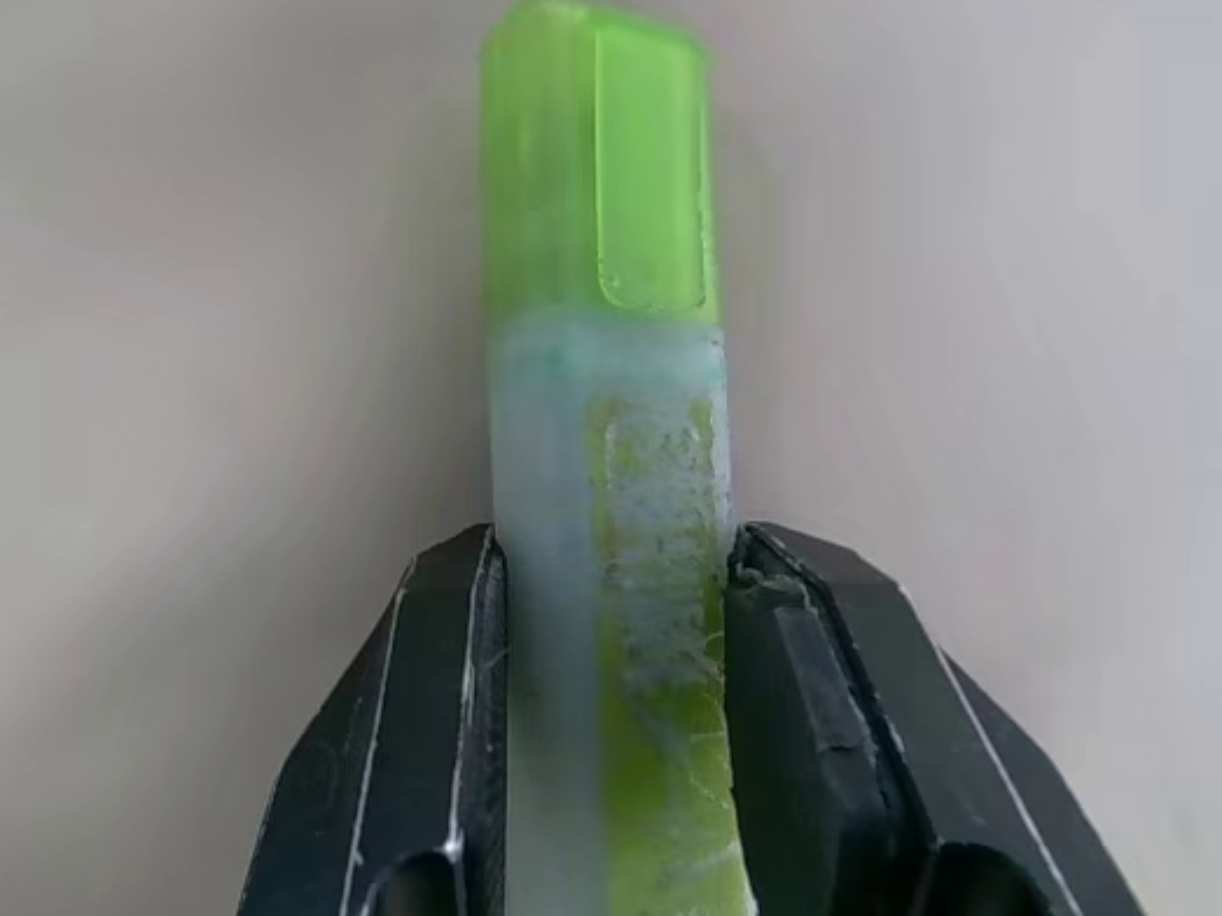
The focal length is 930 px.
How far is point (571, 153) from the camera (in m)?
0.087
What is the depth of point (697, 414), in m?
0.092
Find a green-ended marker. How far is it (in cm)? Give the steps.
Pixel: (629, 903)
Endpoints: (497, 519), (730, 512)
Size in the image = sqrt((730 - 497)^2 + (519 - 512)^2) = 233 px
Real size ≈ 2.3 cm
Distance = focal length * real size / size in the image = 930 * 2.3 / 233 = 9.2 cm
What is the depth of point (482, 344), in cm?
10.6
